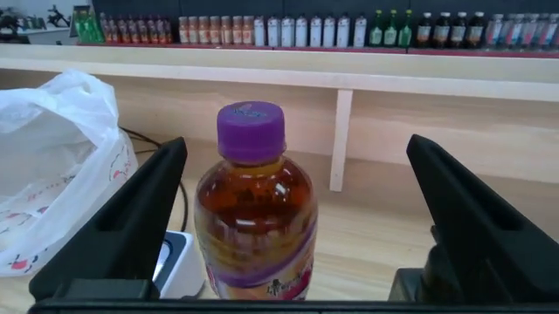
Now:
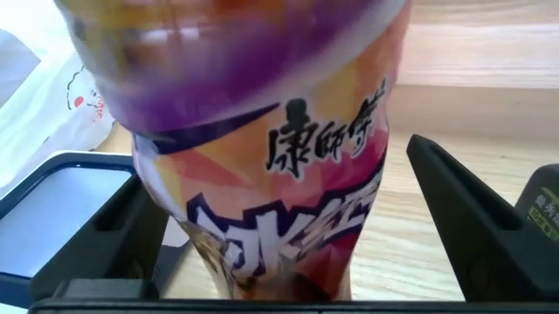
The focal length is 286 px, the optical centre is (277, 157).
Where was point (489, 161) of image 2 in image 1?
[408, 237]
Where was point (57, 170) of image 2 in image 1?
hidden
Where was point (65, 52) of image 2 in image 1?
[113, 141]
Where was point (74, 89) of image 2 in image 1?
[115, 166]
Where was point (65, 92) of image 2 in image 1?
[109, 169]
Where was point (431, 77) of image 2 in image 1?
[382, 158]
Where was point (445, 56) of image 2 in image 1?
[392, 145]
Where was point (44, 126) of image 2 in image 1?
[92, 193]
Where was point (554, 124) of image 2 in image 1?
hidden
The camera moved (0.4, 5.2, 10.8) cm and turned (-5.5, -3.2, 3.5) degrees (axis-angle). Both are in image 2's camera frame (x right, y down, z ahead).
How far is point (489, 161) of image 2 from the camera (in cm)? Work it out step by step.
Same point in image 1: (408, 237)
Lens distortion: small
Corrected for the turn = (408, 237) rotated by (5.5, 3.2, -3.5) degrees = (429, 201)
Disparity in x = 429 - 489 = -60 px
Pixels from centre = 429 - 277 = 152 px
Depth = (focal length * move right - pixels from centre * move ahead) / disparity = (286 * 0.4 - 152 * 10.8) / (-60) = (114.4 - 1641.6) / (-60) = -1527.2 / (-60) = 25.5 cm
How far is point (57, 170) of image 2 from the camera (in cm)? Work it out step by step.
Same point in image 1: hidden, so can't triangulate
Depth: about 18.8 cm
